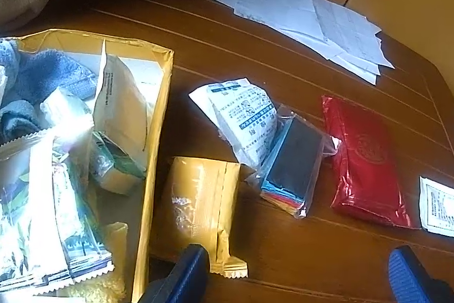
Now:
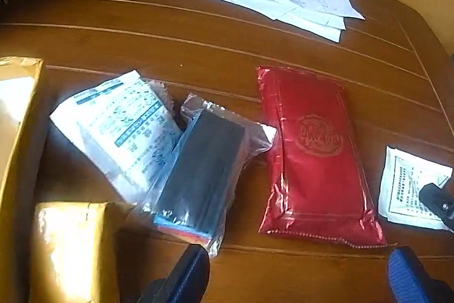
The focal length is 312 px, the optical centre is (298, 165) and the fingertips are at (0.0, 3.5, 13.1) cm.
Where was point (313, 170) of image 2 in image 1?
[367, 171]
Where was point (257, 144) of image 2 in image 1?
[328, 149]
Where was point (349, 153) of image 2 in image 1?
[390, 165]
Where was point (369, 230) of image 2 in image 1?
[401, 219]
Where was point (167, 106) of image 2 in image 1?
[275, 108]
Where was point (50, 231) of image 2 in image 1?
[194, 176]
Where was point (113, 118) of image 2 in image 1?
[240, 107]
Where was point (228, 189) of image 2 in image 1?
[313, 174]
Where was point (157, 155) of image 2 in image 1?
[266, 141]
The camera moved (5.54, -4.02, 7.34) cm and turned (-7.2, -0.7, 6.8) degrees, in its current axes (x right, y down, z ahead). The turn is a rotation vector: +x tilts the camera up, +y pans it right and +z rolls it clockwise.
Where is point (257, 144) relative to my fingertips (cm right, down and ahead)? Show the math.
Same point in image 1: (328, 149)
Lens distortion: small
With the camera's turn undone = (328, 149) rotated by (7.2, 0.7, -6.8) degrees = (328, 106)
Disparity in x = 328 - 257 = 71 px
Pixels from centre = 328 - 298 = 30 px
Depth = (focal length * move right - pixels from centre * move ahead) / disparity = (312 * 5.54 - 30 * 7.34) / 71 = (1728.48 - 220.2) / 71 = 1508.28 / 71 = 21.2 cm
Right of the camera = (x - centre x) * depth / focal length = (257 - 298) * 21.2 / 312 = -2.8 cm
Down from the camera = (y - centre y) * depth / focal length = (144 - 165) * 21.2 / 312 = -1.4 cm
From the fingertips = (right, down, depth) - fingertips = (-2.8, -1.4, 21.2) - (0.0, 3.5, 13.1) = (-2.8, -4.9, 8.1) cm
If I closed now, would that point be between the fingertips? no
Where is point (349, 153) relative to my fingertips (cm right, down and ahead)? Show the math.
Same point in image 1: (390, 165)
Lens distortion: too large to triangulate
Estimated depth: about 22.2 cm
Right of the camera = (x - centre x) * depth / focal length = (349 - 298) * 22.2 / 312 = 3.6 cm
Down from the camera = (y - centre y) * depth / focal length = (153 - 165) * 22.2 / 312 = -0.9 cm
From the fingertips = (right, down, depth) - fingertips = (3.6, -0.9, 22.2) - (0.0, 3.5, 13.1) = (3.6, -4.4, 9.1) cm
If I closed now, would that point be between the fingertips? no
